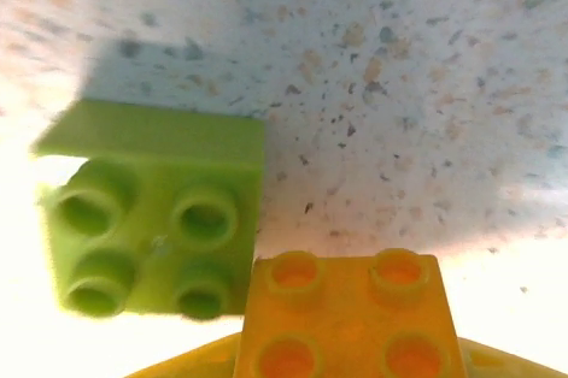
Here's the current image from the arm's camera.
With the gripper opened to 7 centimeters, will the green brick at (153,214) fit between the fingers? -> yes
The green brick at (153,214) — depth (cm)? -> 7.1 centimeters
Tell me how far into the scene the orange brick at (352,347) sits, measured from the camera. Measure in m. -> 0.065 meters
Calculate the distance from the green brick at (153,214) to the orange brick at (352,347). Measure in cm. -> 3.6 centimeters
